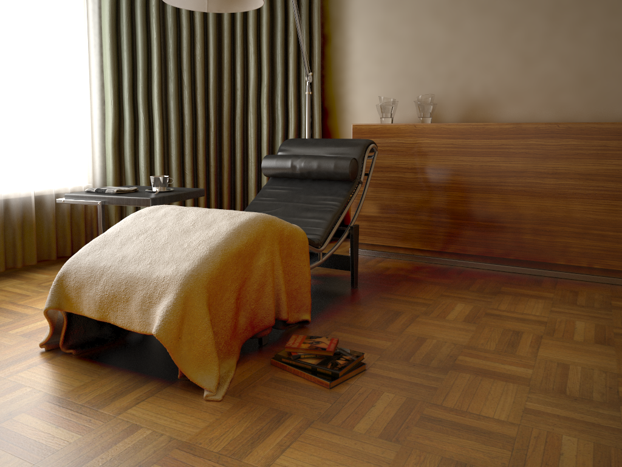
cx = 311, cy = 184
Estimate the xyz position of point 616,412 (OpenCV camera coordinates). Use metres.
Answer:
(0.91, 0.68, 1.60)

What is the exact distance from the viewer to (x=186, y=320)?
171cm

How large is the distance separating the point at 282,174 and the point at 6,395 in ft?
5.71

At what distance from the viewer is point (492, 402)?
65.4 inches

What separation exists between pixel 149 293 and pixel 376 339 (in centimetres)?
94

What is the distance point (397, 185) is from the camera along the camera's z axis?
3524 mm

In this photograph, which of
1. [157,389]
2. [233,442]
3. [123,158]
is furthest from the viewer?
[123,158]

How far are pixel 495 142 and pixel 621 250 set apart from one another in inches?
35.3

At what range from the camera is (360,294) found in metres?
2.79

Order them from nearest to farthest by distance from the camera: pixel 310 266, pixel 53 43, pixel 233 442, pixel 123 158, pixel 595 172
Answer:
pixel 233 442
pixel 310 266
pixel 595 172
pixel 53 43
pixel 123 158

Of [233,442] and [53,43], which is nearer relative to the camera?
[233,442]

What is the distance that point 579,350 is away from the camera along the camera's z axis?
6.78 feet

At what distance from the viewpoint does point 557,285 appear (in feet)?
9.72

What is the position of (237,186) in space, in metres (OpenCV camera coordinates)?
(-0.54, 0.01, 3.95)

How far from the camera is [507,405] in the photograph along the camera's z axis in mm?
1640

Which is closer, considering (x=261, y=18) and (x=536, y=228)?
(x=536, y=228)

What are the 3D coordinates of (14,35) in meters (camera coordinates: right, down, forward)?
(-1.69, -0.85, 3.06)

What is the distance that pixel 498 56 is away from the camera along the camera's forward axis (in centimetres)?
358

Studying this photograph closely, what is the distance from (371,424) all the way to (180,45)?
9.59 feet

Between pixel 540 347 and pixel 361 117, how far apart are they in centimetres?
235

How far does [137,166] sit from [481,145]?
2.28 m

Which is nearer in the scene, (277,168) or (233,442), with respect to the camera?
(233,442)

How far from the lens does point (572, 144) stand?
302 cm
